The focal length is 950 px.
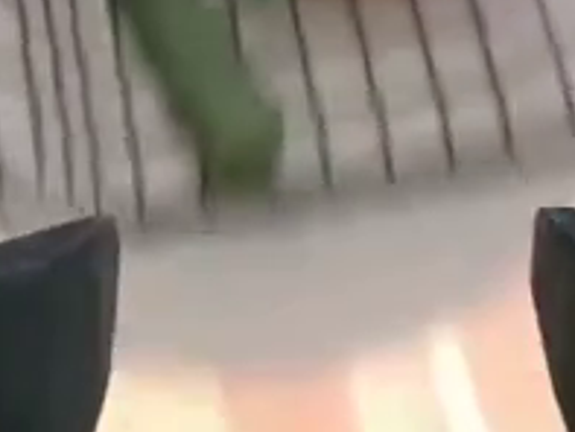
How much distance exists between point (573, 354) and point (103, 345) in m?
0.05

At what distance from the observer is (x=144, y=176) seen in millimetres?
380

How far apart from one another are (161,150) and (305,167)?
0.192 ft

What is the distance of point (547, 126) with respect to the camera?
0.39 m

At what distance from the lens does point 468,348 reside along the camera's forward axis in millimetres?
379

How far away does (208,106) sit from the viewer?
370mm

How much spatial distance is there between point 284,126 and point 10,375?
31.4cm

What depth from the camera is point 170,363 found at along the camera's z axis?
0.37 meters

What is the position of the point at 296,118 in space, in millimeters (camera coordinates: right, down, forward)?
(3, -41, 388)

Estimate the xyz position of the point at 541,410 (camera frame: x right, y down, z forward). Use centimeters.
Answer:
(9.6, 7.3, 37.8)

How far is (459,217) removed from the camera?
1.270 ft

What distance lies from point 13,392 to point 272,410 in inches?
11.88

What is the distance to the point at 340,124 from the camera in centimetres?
38.9

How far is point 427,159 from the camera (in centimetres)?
38.9

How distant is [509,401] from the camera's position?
1.239 ft

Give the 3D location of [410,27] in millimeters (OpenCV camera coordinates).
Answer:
(52, -80, 398)

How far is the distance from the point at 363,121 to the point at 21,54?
14.5 cm

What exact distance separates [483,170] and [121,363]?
0.16 metres
